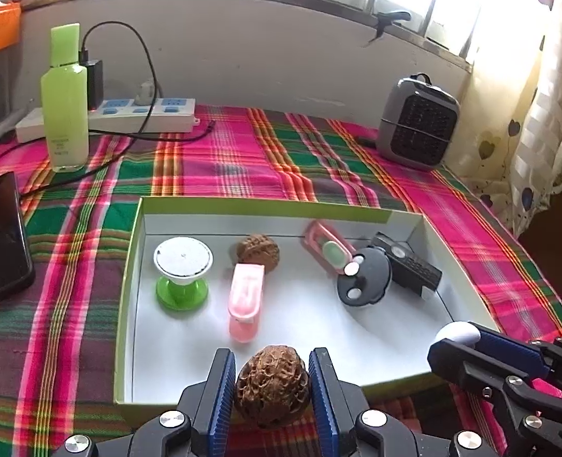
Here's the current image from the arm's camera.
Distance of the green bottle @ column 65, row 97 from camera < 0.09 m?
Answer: No.
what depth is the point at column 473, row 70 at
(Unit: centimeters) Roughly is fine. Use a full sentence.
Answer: From where the picture was taken, the point at column 473, row 70 is about 60 cm away.
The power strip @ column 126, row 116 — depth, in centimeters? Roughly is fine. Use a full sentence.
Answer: The power strip @ column 126, row 116 is at a depth of 35 cm.
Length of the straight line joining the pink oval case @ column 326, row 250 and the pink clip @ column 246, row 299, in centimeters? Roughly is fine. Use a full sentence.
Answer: The pink oval case @ column 326, row 250 and the pink clip @ column 246, row 299 are 8 cm apart.
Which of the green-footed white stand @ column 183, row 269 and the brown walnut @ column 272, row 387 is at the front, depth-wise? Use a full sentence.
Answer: In the depth comparison of the green-footed white stand @ column 183, row 269 and the brown walnut @ column 272, row 387, the closer one is the brown walnut.
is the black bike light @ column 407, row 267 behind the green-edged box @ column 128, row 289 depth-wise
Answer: Yes.
